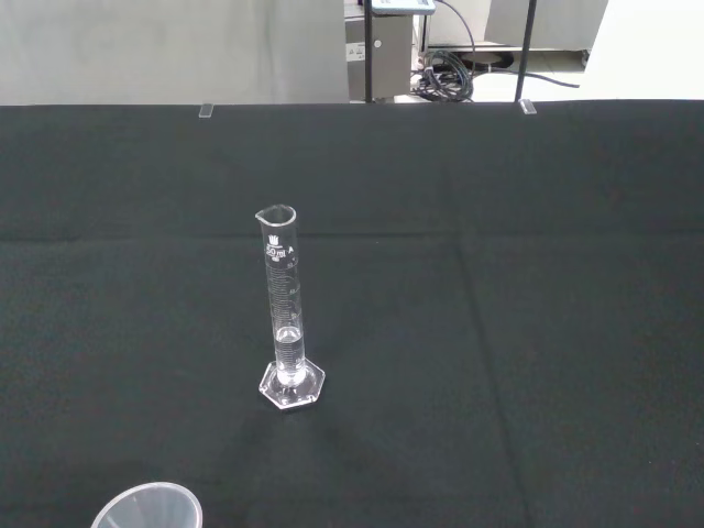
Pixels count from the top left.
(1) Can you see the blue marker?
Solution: no
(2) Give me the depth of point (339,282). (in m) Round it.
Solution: 0.74 m
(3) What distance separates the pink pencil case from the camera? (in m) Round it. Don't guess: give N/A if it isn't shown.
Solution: N/A
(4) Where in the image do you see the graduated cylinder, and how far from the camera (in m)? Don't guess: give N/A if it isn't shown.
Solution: (283,314), 0.56 m
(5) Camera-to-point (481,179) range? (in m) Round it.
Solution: 0.90 m
